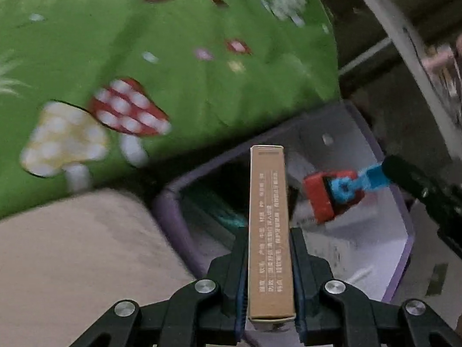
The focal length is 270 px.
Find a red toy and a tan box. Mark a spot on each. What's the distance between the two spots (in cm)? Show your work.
Red toy: pixel (326, 197), depth ≈ 17.9 cm
Tan box: pixel (270, 234), depth ≈ 9.5 cm
Gap in the image plane ≈ 4.0 cm
Depth gap = 17.9 - 9.5 = 8.4 cm
Distance = √(gap in the image plane² + depth gap²) = √(4.0² + 8.4²) = 9.3 cm
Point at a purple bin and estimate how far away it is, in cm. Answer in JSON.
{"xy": [395, 212], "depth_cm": 38.1}
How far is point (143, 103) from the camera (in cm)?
18.3
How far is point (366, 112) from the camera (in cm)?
154.9
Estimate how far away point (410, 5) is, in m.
0.984
